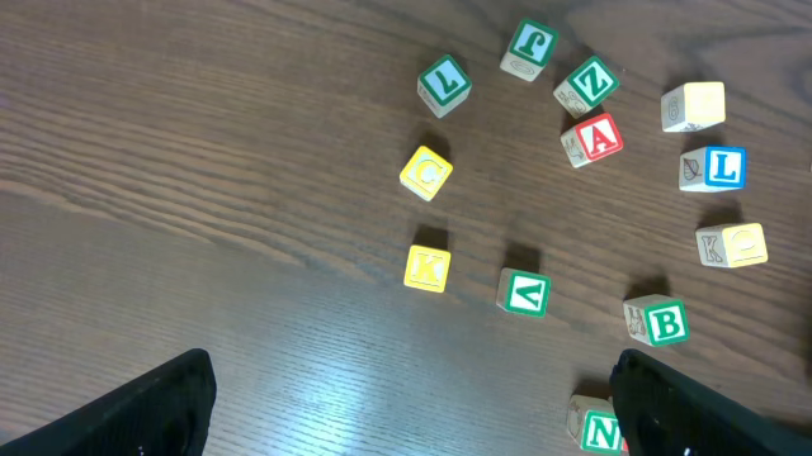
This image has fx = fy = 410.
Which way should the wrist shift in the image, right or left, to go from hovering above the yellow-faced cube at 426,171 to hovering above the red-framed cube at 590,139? right
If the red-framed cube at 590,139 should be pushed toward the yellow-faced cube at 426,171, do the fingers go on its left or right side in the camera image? right
